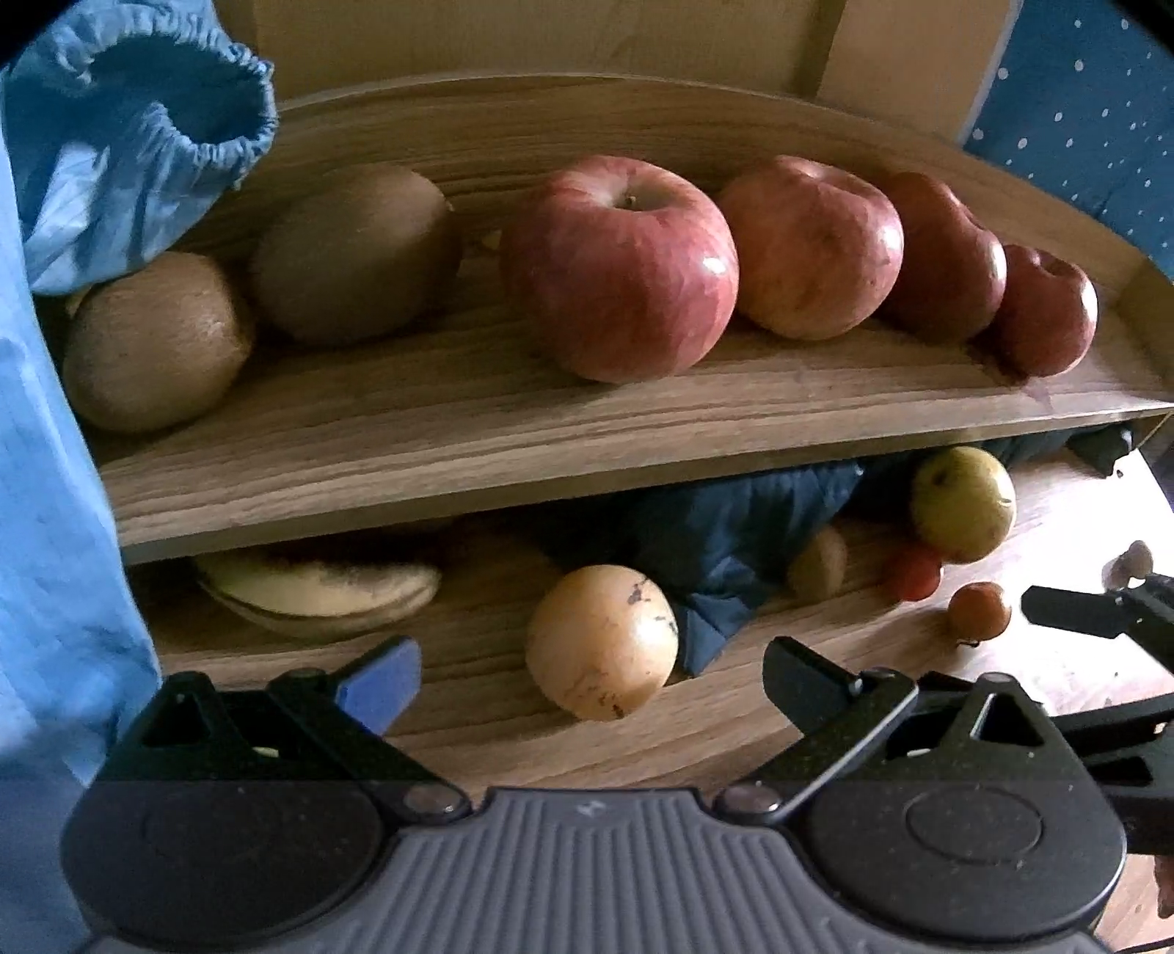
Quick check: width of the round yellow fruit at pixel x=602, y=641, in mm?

45 mm

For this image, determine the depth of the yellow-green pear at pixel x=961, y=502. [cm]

18.6 cm

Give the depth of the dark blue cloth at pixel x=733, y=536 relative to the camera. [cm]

18.2 cm

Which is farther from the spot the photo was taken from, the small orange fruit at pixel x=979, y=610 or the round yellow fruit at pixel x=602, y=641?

the small orange fruit

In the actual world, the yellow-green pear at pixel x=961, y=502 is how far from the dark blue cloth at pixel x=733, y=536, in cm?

10.2 cm

